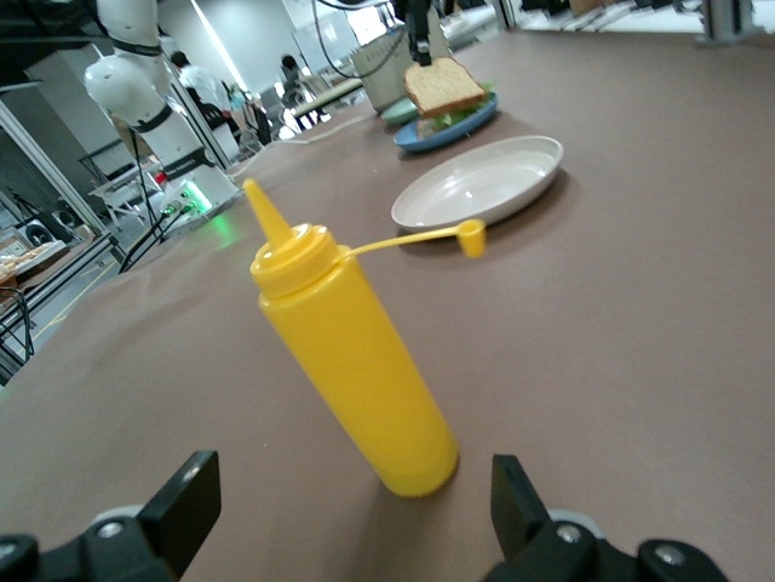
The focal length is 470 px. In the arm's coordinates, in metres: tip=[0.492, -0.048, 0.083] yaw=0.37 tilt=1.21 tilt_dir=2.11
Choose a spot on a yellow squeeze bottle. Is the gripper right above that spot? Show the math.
Yellow squeeze bottle: pixel (319, 302)
Where the gripper would land: below the picture
Offset right in the picture ≈ -0.001 m
Offset up in the picture ≈ 0.051 m
Picture right, in the arm's axes = (cos(yaw), sin(yaw)) = (cos(0.37), sin(0.37)) = (0.932, 0.362)
Picture up, in the arm's axes = (-sin(yaw), cos(yaw)) = (-0.362, 0.932)
Move = offset right · picture right + offset up · picture up = -0.001 · (0.932, 0.362) + 0.051 · (-0.362, 0.932) = (-0.019, 0.047) m
New position = tip + move = (0.492, -0.048) + (-0.019, 0.047) = (0.473, -0.001) m
Distance to move = √((-0.019)² + 0.047²) = 0.051 m
Lined up (within 0.02 m)? 0.051 ≥ 0.02, so no
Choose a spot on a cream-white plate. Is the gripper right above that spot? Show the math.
Cream-white plate: pixel (497, 178)
Where the gripper would land: below the picture
Offset right in the picture ≈ 0.121 m
Offset up in the picture ≈ 0.426 m
Picture right, in the arm's axes = (cos(yaw), sin(yaw)) = (cos(0.37), sin(0.37)) = (0.932, 0.362)
Picture up, in the arm's axes = (-sin(yaw), cos(yaw)) = (-0.362, 0.932)
Move = offset right · picture right + offset up · picture up = 0.121 · (0.932, 0.362) + 0.426 · (-0.362, 0.932) = (-0.041, 0.441) m
New position = tip + move = (0.492, -0.048) + (-0.041, 0.441) = (0.451, 0.393) m
Distance to move = √((-0.041)² + 0.441²) = 0.443 m
Lined up (within 0.02 m)? 0.443 ≥ 0.02, so no
